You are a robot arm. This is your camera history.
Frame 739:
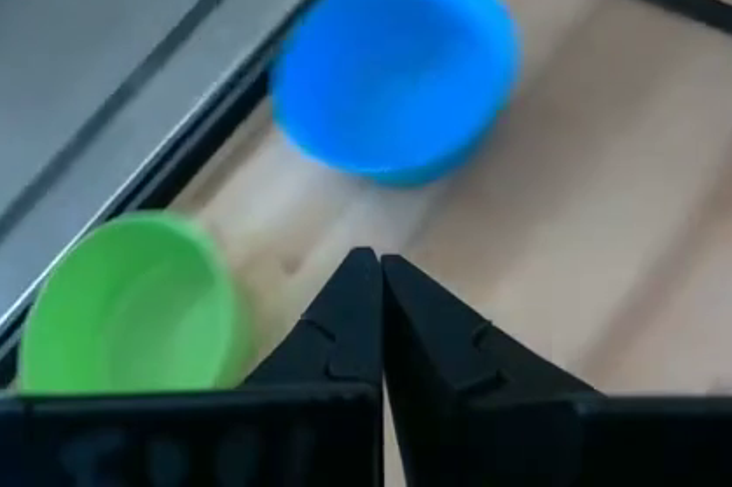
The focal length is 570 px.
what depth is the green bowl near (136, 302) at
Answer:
approximately 0.323m
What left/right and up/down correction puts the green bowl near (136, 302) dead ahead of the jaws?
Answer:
left 0.123m, down 0.122m
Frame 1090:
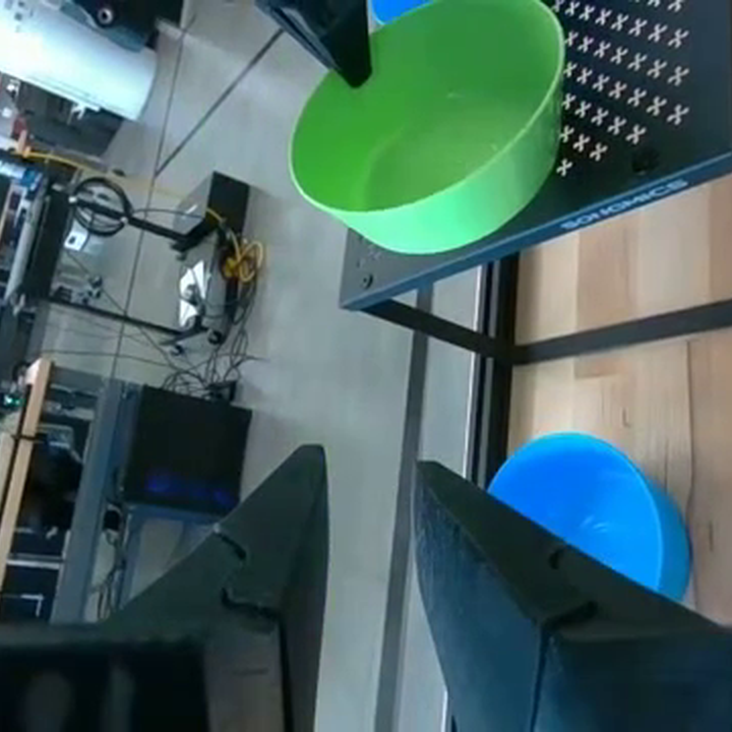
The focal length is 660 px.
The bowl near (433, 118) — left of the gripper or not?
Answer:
no
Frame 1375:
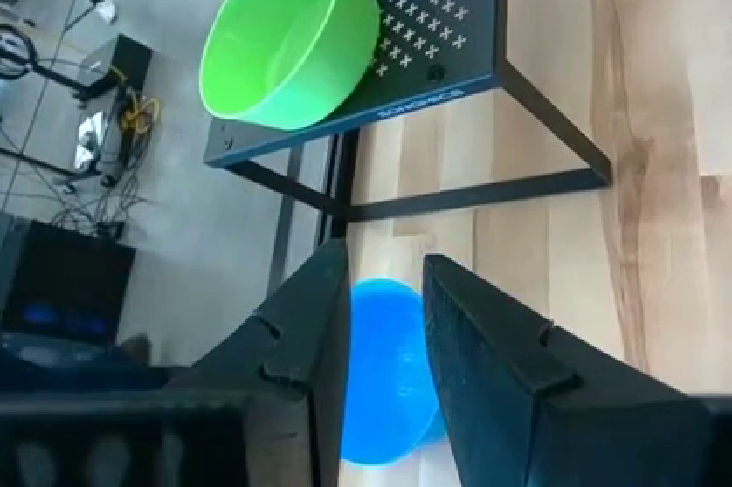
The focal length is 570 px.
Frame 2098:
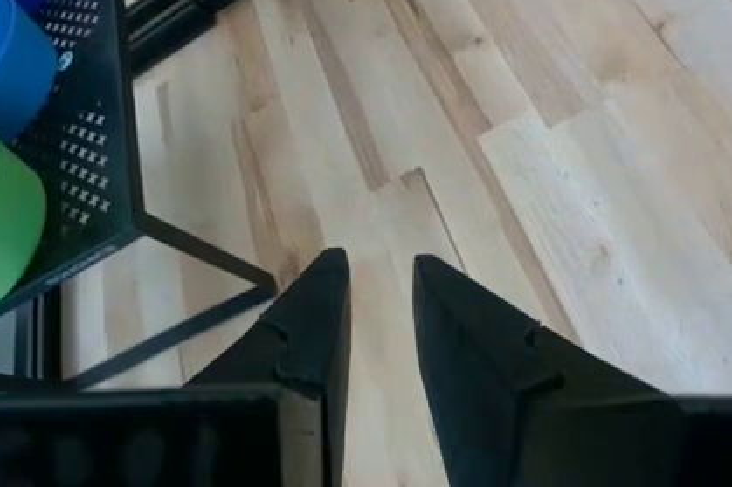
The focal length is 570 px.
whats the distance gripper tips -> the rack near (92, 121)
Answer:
approximately 0.296m
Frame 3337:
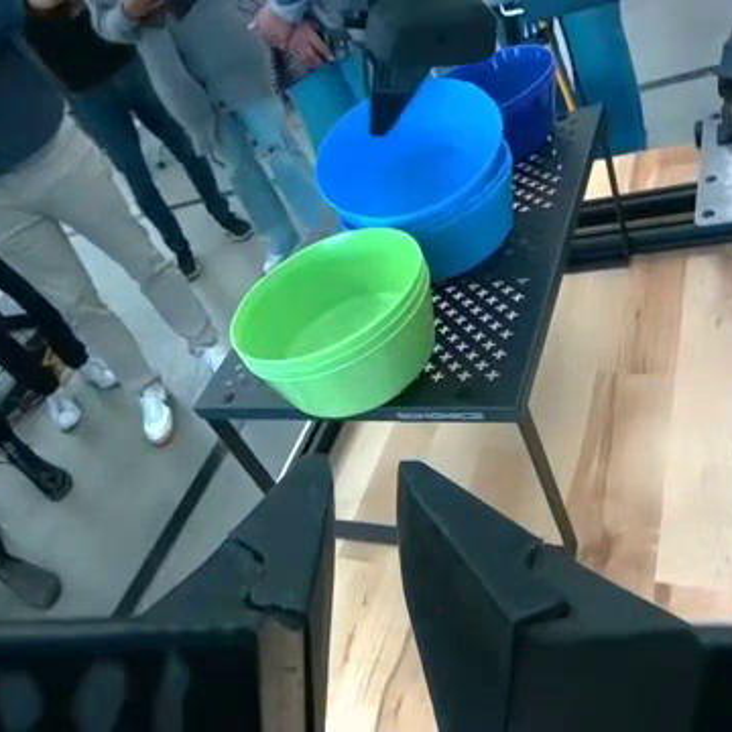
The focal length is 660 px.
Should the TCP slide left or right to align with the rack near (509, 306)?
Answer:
right
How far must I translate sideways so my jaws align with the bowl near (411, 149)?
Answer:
right 0.060m
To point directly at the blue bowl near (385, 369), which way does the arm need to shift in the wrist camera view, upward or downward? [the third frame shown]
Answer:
down
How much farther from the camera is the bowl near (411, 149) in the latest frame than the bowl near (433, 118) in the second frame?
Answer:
0.140m
